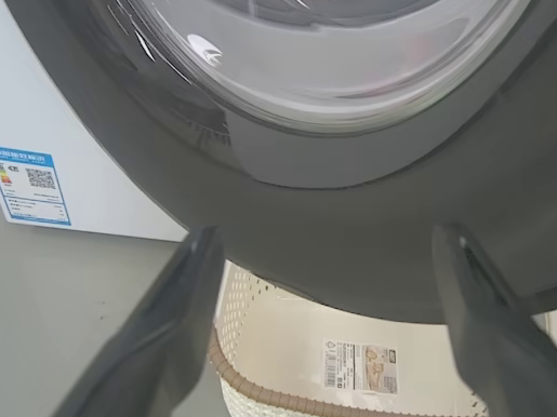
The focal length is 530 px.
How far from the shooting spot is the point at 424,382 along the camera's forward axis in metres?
0.56

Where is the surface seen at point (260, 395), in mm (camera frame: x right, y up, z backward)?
(-12, -135, -385)

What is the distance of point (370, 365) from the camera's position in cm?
56.8

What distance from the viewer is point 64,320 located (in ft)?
1.91

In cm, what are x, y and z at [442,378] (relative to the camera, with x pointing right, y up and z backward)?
(17.8, -18.6, -56.1)

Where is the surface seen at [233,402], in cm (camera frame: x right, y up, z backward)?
(-3.7, -16.2, -44.8)

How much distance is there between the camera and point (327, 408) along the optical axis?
38.1 cm

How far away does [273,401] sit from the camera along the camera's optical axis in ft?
1.26

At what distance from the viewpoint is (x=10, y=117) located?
52.0 centimetres

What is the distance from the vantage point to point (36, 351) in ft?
1.82

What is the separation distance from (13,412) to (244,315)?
0.23 m

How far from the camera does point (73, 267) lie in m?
0.63

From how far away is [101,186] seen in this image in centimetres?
57.7
